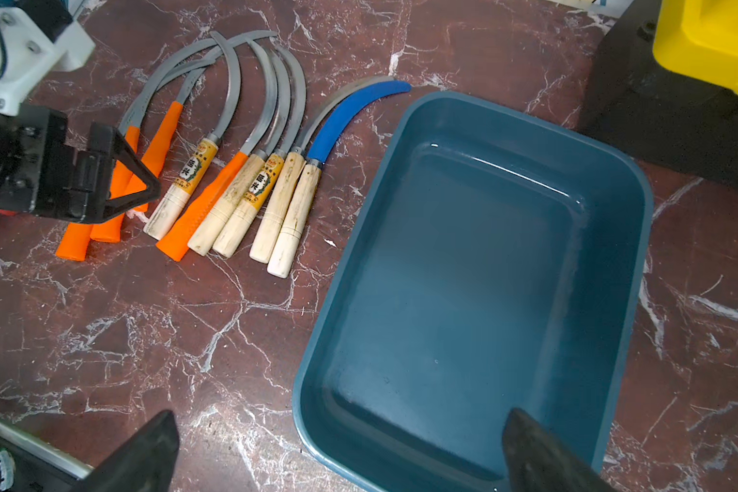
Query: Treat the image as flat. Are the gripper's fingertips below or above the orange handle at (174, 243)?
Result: Below
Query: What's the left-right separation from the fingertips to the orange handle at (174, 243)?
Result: Left 189 mm
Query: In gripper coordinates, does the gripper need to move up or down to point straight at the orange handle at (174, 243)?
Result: Down
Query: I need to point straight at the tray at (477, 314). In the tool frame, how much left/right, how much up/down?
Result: Right 148 mm, down 136 mm
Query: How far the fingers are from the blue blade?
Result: 385 mm
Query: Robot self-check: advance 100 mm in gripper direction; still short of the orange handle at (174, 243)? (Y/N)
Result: Y
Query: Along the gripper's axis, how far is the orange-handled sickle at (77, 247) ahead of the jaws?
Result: 267 mm
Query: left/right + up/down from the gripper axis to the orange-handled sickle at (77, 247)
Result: Left 303 mm, down 87 mm
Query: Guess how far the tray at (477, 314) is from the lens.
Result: 353 mm
